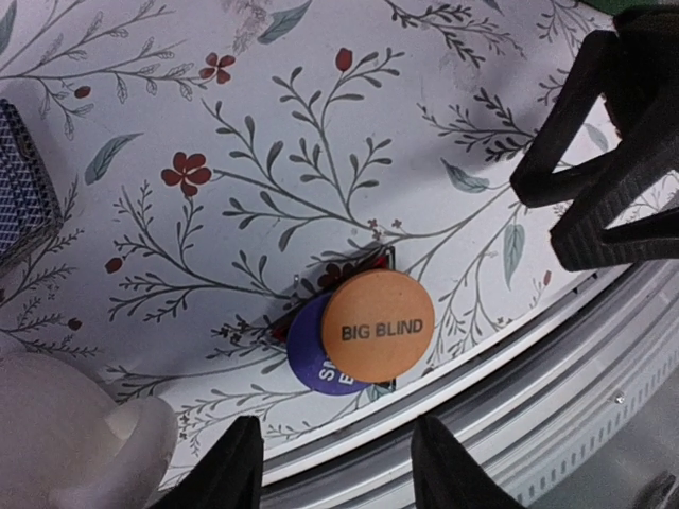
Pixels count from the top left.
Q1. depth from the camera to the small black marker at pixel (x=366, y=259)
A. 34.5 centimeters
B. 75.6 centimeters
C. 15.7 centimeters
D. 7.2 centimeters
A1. C.

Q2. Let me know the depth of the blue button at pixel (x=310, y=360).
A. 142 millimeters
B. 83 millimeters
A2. A.

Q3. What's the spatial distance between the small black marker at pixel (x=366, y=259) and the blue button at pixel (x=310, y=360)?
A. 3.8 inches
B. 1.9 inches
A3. B.

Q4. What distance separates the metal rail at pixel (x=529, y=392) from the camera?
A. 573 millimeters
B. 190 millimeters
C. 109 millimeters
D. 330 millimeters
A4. B.

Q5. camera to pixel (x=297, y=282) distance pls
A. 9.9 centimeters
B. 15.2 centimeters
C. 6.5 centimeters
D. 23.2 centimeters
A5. B.

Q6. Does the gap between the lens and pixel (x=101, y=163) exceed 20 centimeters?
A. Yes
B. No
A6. B.

